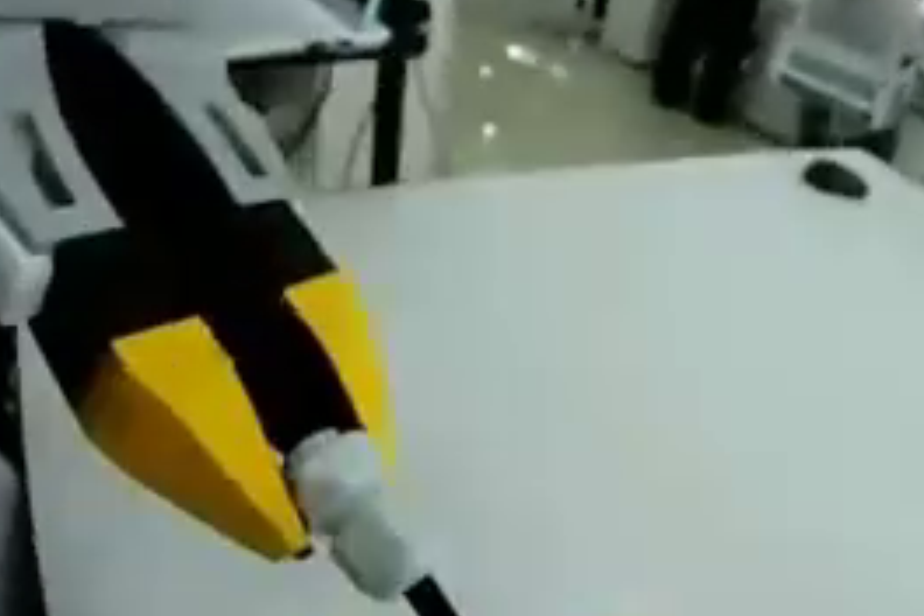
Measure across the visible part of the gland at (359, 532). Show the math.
Actual size ≈ 3.3 cm
Edge pixels: (318, 435), (388, 599)
Apparent size = sqrt((388 - 318)^2 + (599 - 435)^2) = 178 px
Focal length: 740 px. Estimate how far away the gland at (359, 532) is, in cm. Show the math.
Depth = focal length * actual size / apparent size = 740 * 3.3 / 178 = 13.7 cm
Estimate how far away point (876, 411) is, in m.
0.500
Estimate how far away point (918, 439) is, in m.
0.474
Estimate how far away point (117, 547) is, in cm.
33.1
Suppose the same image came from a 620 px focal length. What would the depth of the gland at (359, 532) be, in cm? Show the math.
Depth = focal length * actual size / apparent size = 620 * 3.3 / 178 = 11.5 cm
